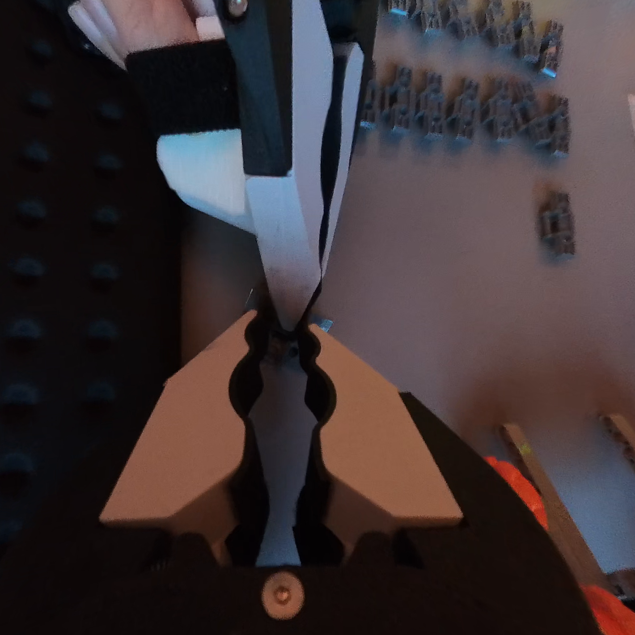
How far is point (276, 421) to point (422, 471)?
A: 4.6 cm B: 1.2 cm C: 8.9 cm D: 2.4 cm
C
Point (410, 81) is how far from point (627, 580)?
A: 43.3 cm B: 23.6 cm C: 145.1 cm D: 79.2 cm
B
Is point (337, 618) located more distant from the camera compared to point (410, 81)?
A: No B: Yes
A
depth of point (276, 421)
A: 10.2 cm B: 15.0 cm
B
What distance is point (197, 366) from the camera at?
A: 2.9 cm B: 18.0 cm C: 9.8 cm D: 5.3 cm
C
